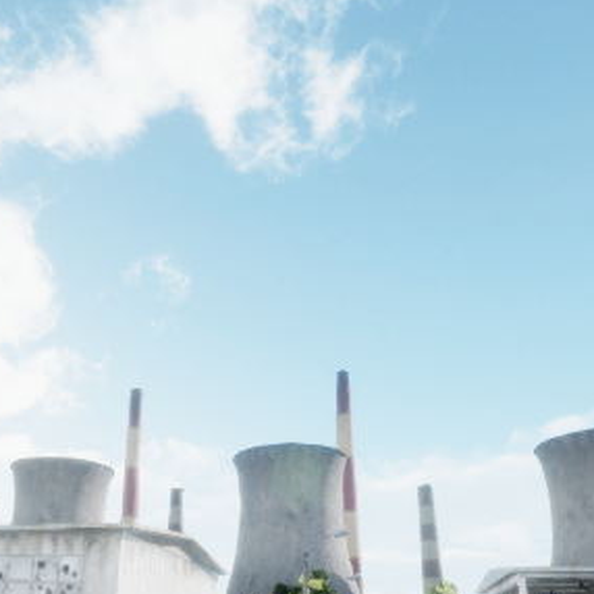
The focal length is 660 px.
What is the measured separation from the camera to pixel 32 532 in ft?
77.2

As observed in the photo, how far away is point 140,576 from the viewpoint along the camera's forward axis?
24580mm

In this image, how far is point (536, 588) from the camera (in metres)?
43.4

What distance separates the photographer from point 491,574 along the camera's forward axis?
40686 mm

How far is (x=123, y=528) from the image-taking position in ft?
76.8
